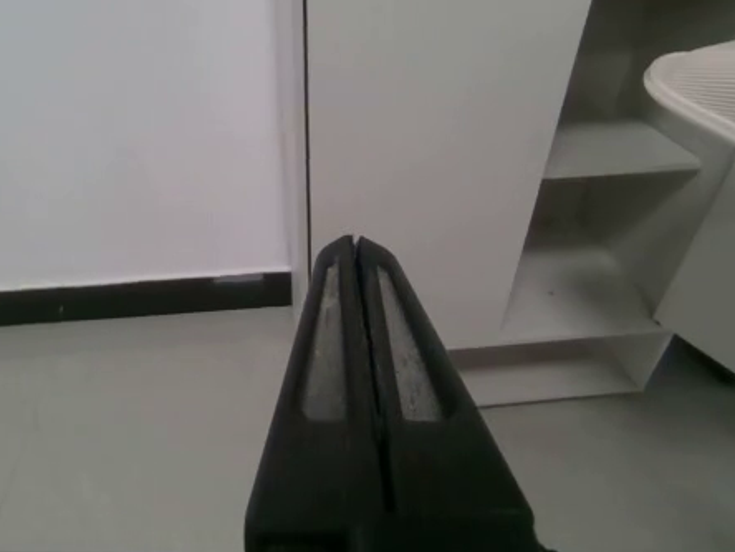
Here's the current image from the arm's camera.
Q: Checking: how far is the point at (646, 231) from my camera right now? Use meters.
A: 0.667
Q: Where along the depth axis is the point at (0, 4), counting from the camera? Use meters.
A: 0.504
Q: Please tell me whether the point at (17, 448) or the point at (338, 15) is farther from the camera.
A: point at (17, 448)
